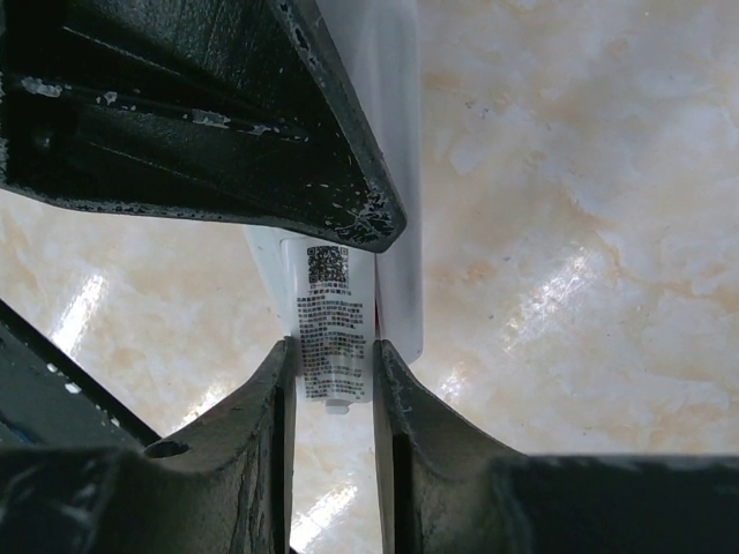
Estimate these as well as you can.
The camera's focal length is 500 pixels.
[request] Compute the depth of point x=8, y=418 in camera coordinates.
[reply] Around 320 millimeters
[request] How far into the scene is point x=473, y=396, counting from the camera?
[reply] Around 260 millimeters
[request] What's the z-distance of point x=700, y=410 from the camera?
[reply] Around 241 millimeters
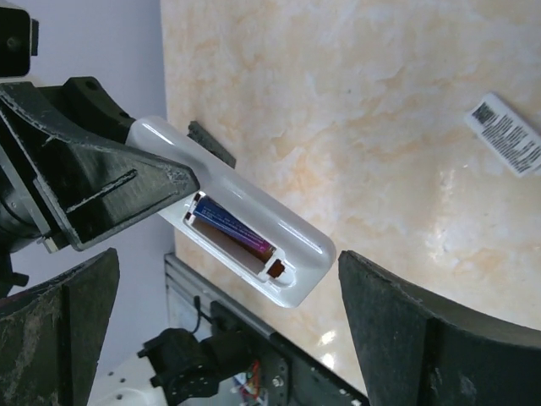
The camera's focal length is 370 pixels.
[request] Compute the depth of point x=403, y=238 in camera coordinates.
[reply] Around 319 millimeters
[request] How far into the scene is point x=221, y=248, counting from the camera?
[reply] Around 196 millimeters
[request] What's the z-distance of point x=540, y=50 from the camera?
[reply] Around 229 millimeters
